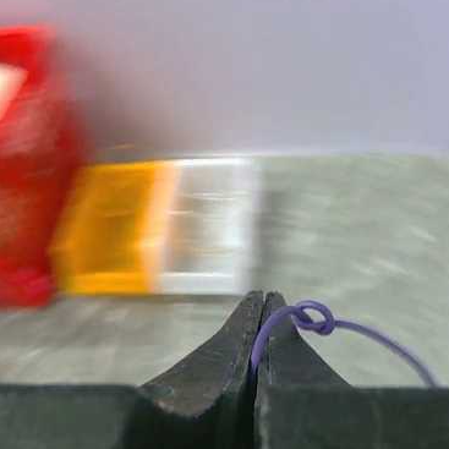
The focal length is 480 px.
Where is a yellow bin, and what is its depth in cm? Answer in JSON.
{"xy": [109, 237], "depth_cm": 70.7}
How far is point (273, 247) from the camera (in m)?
0.663
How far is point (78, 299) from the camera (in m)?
0.661
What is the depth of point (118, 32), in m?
0.598
